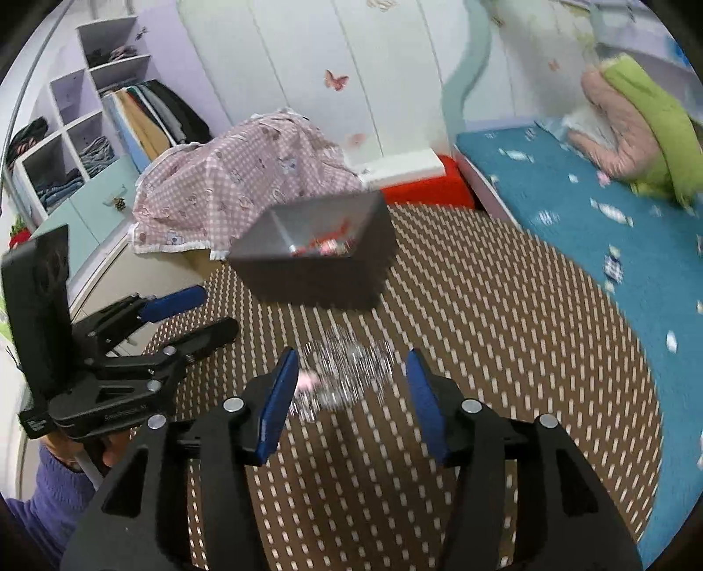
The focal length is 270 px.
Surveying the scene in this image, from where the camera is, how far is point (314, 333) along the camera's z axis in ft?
0.771

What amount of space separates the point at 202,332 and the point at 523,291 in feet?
0.772

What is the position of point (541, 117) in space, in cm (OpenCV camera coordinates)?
(107.7, -95.4, 101.8)

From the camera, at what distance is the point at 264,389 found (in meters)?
0.086

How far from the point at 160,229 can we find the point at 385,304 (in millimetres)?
1016

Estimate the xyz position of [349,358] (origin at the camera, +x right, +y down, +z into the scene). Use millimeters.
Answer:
(-2, 55, 203)

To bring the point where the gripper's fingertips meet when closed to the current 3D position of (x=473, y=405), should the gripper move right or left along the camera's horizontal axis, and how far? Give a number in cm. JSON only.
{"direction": "right", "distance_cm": 3.8}

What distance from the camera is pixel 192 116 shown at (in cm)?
100.9

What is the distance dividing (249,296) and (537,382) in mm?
299

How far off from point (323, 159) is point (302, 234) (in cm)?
96.3

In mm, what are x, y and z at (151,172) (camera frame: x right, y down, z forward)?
(-838, -477, 837)

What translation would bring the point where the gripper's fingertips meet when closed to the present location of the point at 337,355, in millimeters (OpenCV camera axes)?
(-12, 18, 80)

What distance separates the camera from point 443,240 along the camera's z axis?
0.264 meters

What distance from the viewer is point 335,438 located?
0.533 ft

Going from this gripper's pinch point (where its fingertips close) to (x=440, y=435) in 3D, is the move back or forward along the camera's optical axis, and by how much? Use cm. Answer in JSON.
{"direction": "back", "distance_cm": 6.0}

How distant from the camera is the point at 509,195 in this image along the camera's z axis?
0.742 m

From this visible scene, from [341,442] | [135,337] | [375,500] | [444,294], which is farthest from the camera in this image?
[135,337]

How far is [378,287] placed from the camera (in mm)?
230

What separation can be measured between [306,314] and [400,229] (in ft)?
0.466

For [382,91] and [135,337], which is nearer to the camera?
[135,337]

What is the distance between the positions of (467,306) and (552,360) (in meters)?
0.082

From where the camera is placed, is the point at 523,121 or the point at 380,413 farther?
the point at 523,121

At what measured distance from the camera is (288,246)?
0.335m

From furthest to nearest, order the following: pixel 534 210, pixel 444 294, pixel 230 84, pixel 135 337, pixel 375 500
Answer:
pixel 230 84
pixel 135 337
pixel 534 210
pixel 444 294
pixel 375 500

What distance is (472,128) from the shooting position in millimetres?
1165

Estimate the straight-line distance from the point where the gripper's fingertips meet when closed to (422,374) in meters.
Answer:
0.041

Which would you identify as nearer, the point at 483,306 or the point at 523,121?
the point at 483,306
